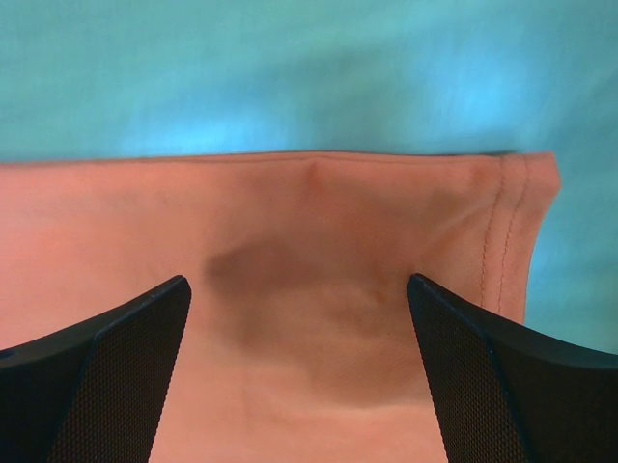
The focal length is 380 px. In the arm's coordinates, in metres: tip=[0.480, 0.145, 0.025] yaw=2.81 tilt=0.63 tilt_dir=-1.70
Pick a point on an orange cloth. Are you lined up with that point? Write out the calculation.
Orange cloth: at (296, 248)
Spot straight below the gripper: (300, 275)
Offset right in the picture ~ -0.001 m
Offset up in the picture ~ 0.011 m
Picture right, in the arm's axes = (cos(yaw), sin(yaw)) = (cos(2.81), sin(2.81)) = (-0.946, 0.326)
Picture up, in the arm's axes = (-sin(yaw), cos(yaw)) = (-0.326, -0.946)
Move = offset right * picture right + offset up * picture up = -0.001 * (-0.946, 0.326) + 0.011 * (-0.326, -0.946) = (-0.003, -0.011) m
Goal = tip + move = (0.480, 0.145) + (-0.003, -0.011) = (0.477, 0.134) m
Distance to move = sqrt((-0.003)**2 + (-0.011)**2) = 0.011 m
Lined up (within 0.02 m)? 0.011 < 0.02, so yes
